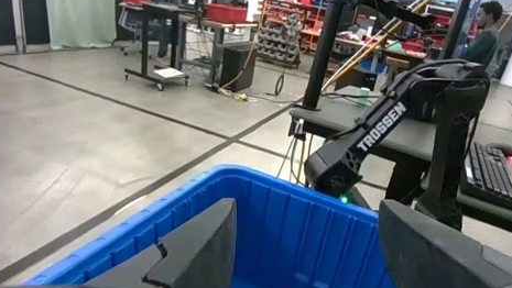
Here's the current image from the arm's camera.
Gripper-frame vertical error to the bin at (293, 242)? Answer: 25.5 cm down
how far ahead of the gripper tips is the bin at (293, 242) along its axis Answer: 36.0 cm
